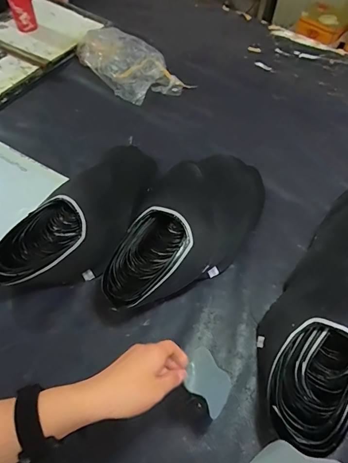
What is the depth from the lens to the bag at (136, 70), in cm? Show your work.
Edges: (103, 27), (178, 95)
Physical size across the view ≈ 26.0 cm
Size in pixels = sqrt((178 - 103)^2 + (95 - 27)^2) = 101 px
Focal length ≈ 360 px
Distance from the camera = focal length * physical size / size in pixels = 360 * 26.0 / 101 = 92.7 cm
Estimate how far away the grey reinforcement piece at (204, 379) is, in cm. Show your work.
Edges: (190, 359), (226, 402)
Physical size across the view ≈ 7.1 cm
Size in pixels = sqrt((226 - 190)^2 + (402 - 359)^2) = 56 px
Distance from the camera = focal length * physical size / size in pixels = 360 * 7.1 / 56 = 45.6 cm
